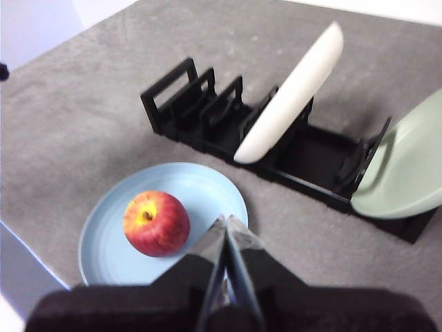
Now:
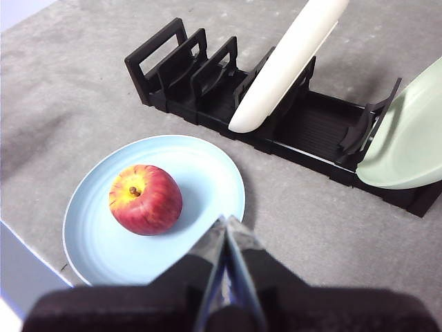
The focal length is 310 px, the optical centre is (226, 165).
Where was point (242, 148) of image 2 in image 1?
[245, 175]
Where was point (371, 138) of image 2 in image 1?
[365, 170]
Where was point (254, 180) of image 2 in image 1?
[257, 207]
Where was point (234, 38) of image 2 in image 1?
[240, 77]
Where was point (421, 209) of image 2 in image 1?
[412, 237]
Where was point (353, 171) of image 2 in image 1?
[349, 200]
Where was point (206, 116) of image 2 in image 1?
[213, 146]
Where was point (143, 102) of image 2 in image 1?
[155, 131]
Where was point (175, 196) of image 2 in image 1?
[183, 221]
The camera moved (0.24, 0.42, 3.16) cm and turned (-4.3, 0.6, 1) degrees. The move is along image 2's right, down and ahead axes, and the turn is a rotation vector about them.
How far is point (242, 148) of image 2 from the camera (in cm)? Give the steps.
Same point in image 1: (245, 175)
Lens distortion: small
With the camera's turn undone = (245, 175) rotated by (4.3, -0.6, -1) degrees = (242, 151)
Parallax in y = 151 - 148 = 3 px, too small to triangulate
Estimated depth ≈ 40.9 cm
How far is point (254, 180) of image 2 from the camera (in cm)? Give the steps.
Same point in image 1: (257, 207)
Lens distortion: small
With the camera's turn undone = (257, 207) rotated by (4.3, -0.6, -1) degrees = (254, 183)
Parallax in y = 183 - 180 = 3 px, too small to triangulate
Estimated depth ≈ 37.6 cm
